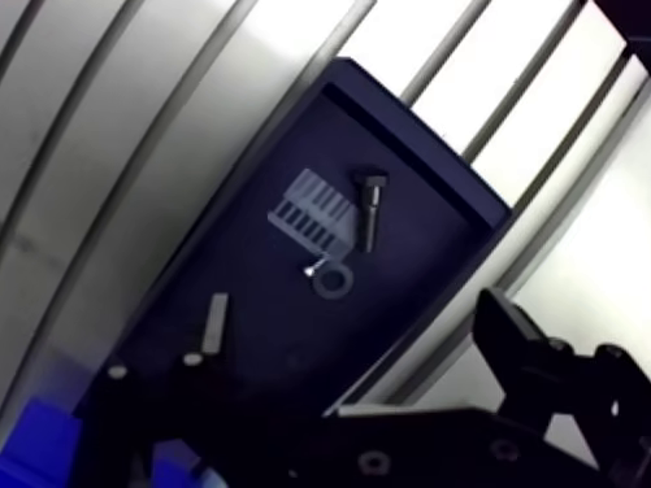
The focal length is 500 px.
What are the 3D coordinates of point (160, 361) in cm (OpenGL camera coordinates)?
(-10.1, -7.3, -29.0)

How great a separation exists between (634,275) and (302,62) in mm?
271

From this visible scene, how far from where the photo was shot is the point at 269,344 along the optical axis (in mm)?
298

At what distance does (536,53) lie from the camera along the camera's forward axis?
0.871 ft

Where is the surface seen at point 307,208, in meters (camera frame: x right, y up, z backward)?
(-0.010, 0.019, -0.269)

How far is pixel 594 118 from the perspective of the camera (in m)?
0.28

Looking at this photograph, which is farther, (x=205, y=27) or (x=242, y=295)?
(x=242, y=295)

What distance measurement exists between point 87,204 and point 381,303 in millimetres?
181

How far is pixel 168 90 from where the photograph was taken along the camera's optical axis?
0.24 m

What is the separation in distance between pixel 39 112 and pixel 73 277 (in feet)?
0.34

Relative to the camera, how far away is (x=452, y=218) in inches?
11.18

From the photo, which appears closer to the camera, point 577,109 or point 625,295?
point 577,109

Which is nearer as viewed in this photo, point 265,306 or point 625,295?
point 265,306

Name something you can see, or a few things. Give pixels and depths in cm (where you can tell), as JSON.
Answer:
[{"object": "dark shallow tray", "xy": [241, 266], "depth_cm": 27.8}, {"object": "small ring", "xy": [335, 279]}]

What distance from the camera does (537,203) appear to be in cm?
29.6

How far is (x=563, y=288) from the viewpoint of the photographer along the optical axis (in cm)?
30.5

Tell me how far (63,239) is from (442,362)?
0.25 metres

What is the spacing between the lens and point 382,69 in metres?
0.25
